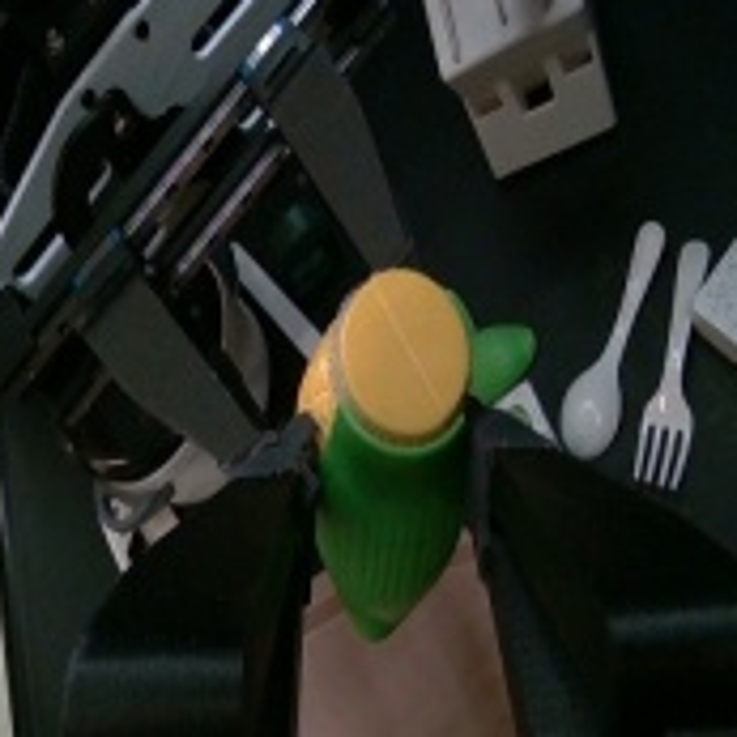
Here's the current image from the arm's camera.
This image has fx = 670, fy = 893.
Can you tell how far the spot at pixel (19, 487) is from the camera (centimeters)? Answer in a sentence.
The camera sees the spot at pixel (19, 487) at a depth of 58.7 centimeters.
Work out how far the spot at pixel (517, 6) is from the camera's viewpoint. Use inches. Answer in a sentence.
In camera coordinates, the spot at pixel (517, 6) has a depth of 12.6 inches.
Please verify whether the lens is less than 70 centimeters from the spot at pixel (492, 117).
yes
